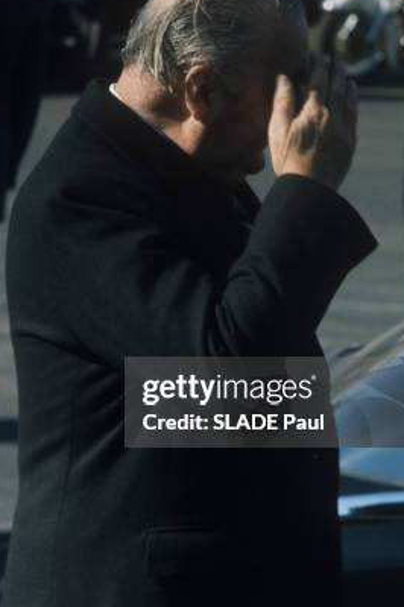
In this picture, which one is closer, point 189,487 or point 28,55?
point 189,487

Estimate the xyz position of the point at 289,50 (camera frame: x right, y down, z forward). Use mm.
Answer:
(106, -308, 5157)

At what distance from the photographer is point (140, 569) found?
5.11m

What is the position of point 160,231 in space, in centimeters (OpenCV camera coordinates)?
(-5, -9, 510)

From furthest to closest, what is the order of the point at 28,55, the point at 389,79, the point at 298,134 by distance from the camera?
the point at 389,79
the point at 28,55
the point at 298,134

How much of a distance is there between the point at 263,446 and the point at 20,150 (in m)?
7.10

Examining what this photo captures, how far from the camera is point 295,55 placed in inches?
204

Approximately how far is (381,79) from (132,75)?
32524mm

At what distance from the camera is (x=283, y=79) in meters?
5.11

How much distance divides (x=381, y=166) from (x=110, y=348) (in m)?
22.5

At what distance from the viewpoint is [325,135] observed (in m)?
5.08

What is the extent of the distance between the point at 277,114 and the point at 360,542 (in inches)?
87.2

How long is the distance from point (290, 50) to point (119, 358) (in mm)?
438

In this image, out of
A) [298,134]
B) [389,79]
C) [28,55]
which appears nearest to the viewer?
[298,134]

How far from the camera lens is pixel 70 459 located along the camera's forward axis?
517cm

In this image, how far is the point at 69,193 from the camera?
5.18 meters

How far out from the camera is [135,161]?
517 cm

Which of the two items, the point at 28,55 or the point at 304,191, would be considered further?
the point at 28,55

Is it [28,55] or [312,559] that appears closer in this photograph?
[312,559]

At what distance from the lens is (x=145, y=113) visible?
17.2 feet

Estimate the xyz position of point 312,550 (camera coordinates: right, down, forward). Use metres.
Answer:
(0.14, 0.30, 5.21)

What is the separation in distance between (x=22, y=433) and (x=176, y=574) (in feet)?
1.26

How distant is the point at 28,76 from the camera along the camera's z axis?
1195cm
